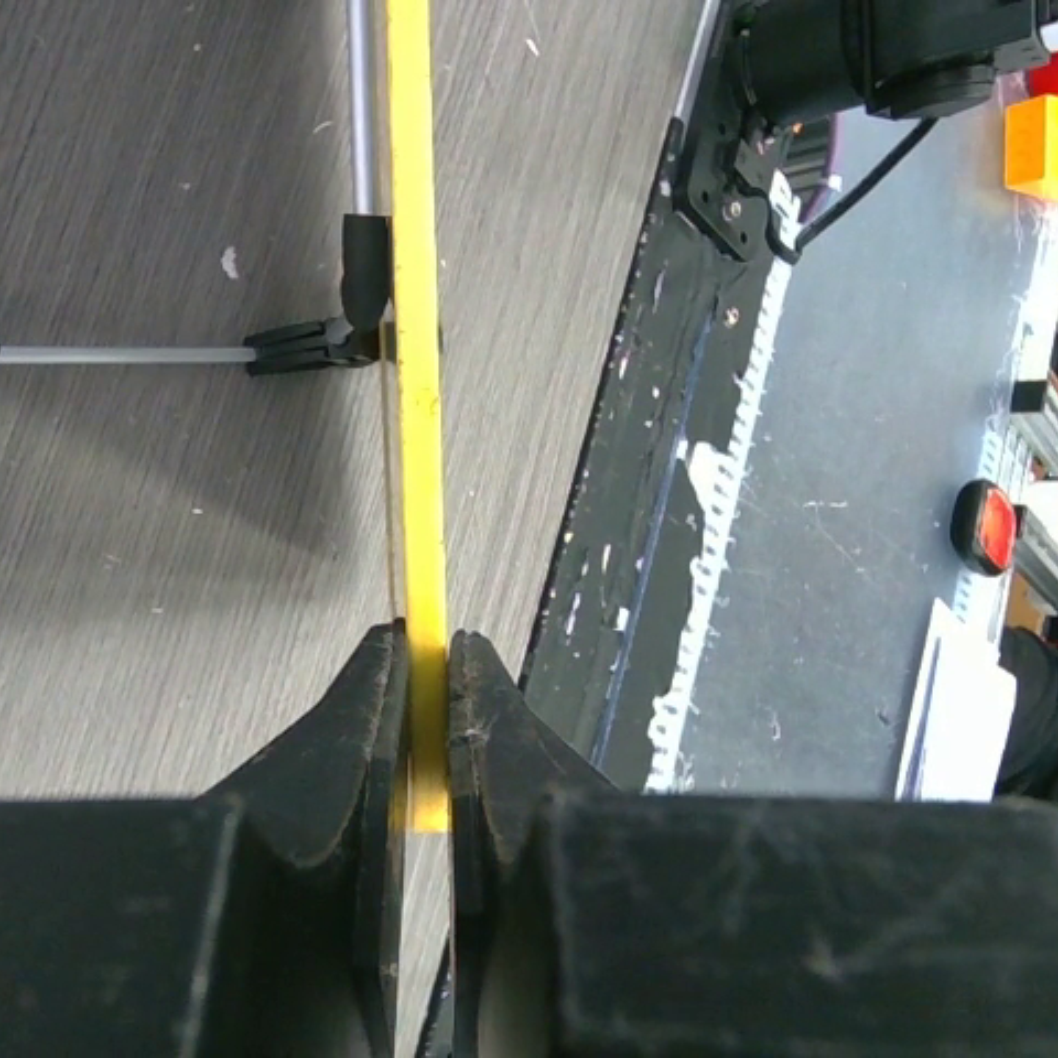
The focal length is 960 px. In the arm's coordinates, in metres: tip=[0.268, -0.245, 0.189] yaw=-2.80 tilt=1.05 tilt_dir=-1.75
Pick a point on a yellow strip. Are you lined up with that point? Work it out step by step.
Yellow strip: pixel (415, 527)
Going straight down, the gripper lands at: (45, 587)
Gap right in the image ~ -0.011 m, ignoring height (the point only appears right of the landing spot because of the viewpoint)
Gap up in the image ~ 0.019 m
Image right, in the arm's axes = (cos(yaw), sin(yaw)) = (cos(-2.80), sin(-2.80)) = (-0.942, -0.335)
Image up, in the arm's axes = (-sin(yaw), cos(yaw)) = (0.335, -0.942)
Move = gap right * image right + gap up * image up = -0.011 * (-0.942, -0.335) + 0.019 * (0.335, -0.942) = (0.017, -0.014) m
Goal = tip + move = (0.268, -0.245) + (0.017, -0.014) = (0.285, -0.259) m
Length of the move = sqrt(0.017**2 + (-0.014)**2) = 0.022 m
Lined up (within 0.02 m)? 0.022 >= 0.02, so no
